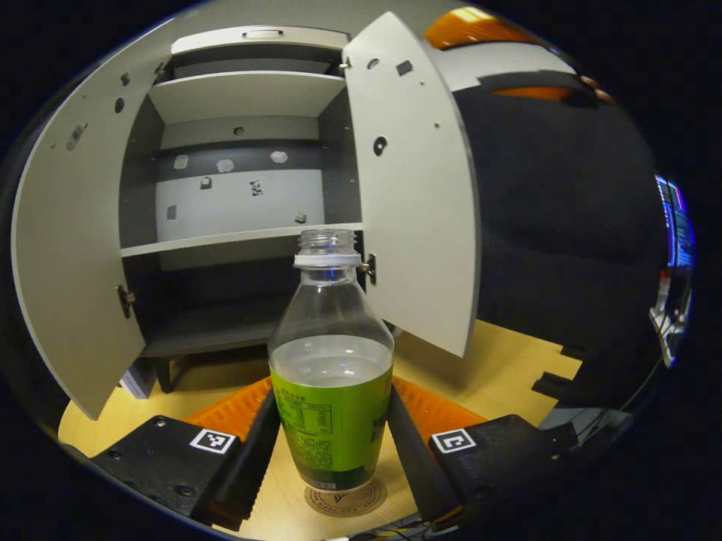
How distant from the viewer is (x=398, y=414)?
0.099m

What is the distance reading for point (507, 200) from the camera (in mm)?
893

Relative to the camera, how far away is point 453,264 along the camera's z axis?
27.5cm

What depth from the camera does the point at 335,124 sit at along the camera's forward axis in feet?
1.674

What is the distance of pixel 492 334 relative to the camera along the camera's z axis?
519 mm

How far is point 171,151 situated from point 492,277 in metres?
1.262

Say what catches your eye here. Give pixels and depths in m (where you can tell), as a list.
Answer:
- coaster (346,498)
- bench (500,361): 0.404 m
- bottle (332,375): 0.090 m

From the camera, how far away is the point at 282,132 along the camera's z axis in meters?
0.581

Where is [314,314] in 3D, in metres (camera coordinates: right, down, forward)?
(-0.020, 0.022, 0.101)

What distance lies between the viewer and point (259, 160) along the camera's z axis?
564 mm

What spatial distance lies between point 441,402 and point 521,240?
1114 mm

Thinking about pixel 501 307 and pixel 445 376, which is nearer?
pixel 445 376

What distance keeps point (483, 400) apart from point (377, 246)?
0.360 m

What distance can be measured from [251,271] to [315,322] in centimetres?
54.0

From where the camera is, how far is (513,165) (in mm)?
875

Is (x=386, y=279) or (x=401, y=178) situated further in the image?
(x=386, y=279)

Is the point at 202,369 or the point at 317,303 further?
the point at 202,369

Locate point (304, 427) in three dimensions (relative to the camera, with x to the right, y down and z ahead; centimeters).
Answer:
(-2.4, 8.3, 8.8)
